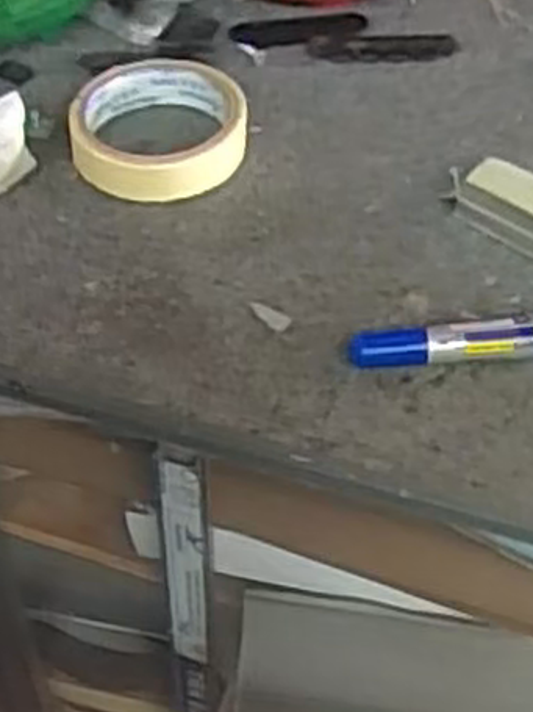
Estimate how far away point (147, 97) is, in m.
0.59
